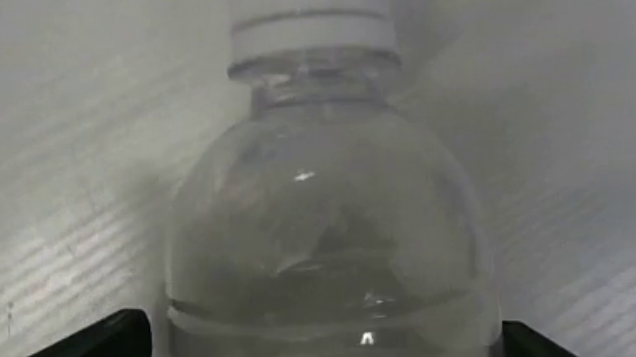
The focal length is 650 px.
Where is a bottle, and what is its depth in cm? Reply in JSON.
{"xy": [334, 309], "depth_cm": 14.4}
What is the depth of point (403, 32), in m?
0.15
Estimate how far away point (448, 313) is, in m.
0.15
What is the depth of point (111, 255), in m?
0.15
